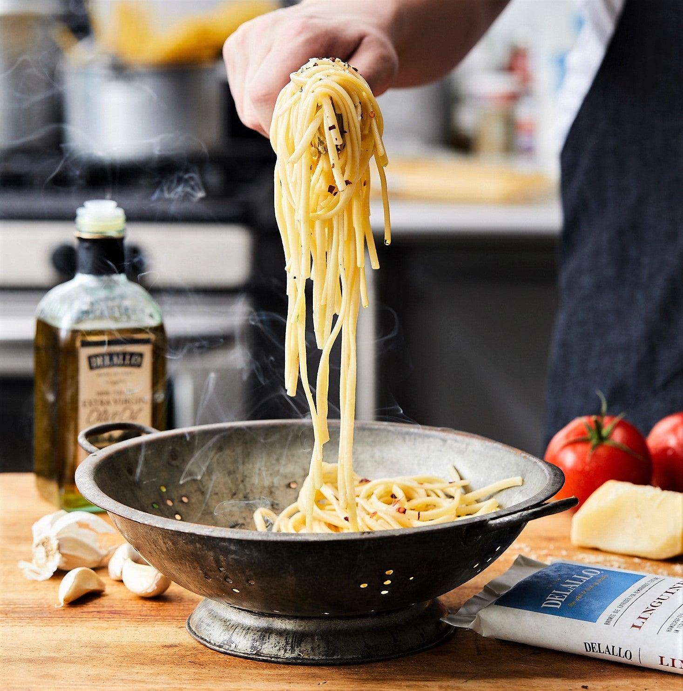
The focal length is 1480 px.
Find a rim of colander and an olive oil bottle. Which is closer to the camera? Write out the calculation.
Rim of colander: at (245, 533), depth ≈ 85.6 cm
Olive oil bottle: at (95, 354), depth ≈ 115.9 cm
Depths: 85.6 < 115.9
Answer: rim of colander
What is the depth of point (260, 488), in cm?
108.7
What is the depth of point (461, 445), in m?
1.059
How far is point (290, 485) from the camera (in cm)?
109.5
